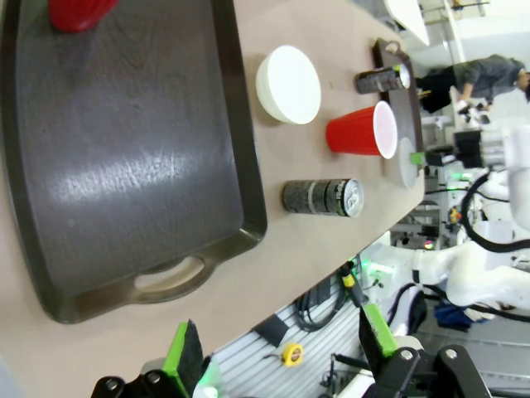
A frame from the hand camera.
[INFO] the can @ (339, 198) longest dimension: 118mm.
[INFO] the can @ (339, 198) width across: 46mm.
[INFO] the white bowl @ (287, 83) depth from viewpoint: 385mm.
[INFO] Distance (the red cup @ (367, 132), the white bowl @ (287, 83)): 159mm.
